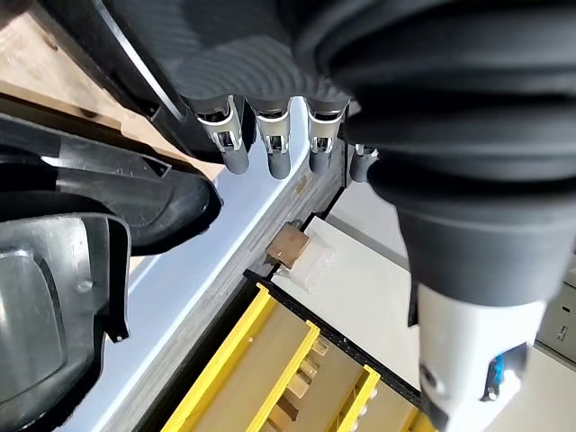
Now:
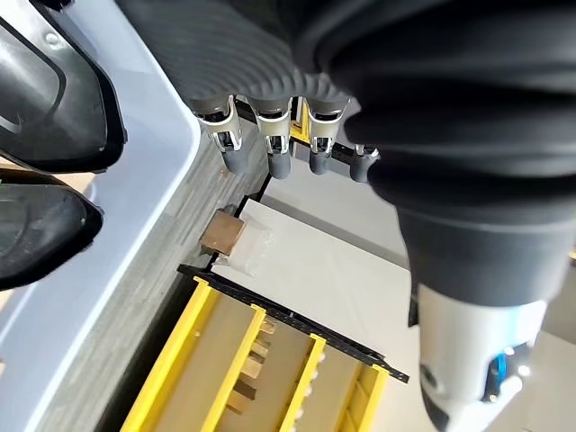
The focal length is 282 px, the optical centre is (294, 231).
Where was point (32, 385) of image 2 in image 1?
[137, 348]
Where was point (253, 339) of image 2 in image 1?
[303, 357]
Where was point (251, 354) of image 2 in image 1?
[299, 372]
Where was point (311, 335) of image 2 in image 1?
[366, 366]
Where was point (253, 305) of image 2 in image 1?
[308, 322]
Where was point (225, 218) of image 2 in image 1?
[292, 231]
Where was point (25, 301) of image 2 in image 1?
[145, 272]
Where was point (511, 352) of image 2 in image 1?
on the gripper
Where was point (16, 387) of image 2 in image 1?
[124, 347]
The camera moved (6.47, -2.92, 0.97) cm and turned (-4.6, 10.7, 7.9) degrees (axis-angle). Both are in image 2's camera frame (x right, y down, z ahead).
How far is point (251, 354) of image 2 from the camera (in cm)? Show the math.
Match in image 1: (299, 372)
Lens distortion: small
Corrected for the turn = (299, 372) rotated by (4.6, -10.7, -7.9) degrees = (264, 347)
Parallax in x = 264 - 251 = 13 px
Pixels from centre = 264 - 294 = -30 px
Depth = (focal length * move right - pixels from centre * move ahead) / parallax = (282 * 6.47 - (-30) * 0.97) / 13 = (1824.54 - (-29.1)) / 13 = 1853.64 / 13 = 142.6 cm
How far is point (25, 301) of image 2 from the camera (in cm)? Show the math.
Match in image 1: (145, 272)
Lens distortion: small
Corrected for the turn = (145, 272) rotated by (4.6, -10.7, -7.9) degrees = (79, 279)
Parallax in x = 79 - 25 = 54 px
Pixels from centre = 79 - 294 = -215 px
Depth = (focal length * move right - pixels from centre * move ahead) / parallax = (282 * 6.47 - (-215) * 0.97) / 54 = (1824.54 - (-208.55)) / 54 = 2033.09 / 54 = 37.6 cm
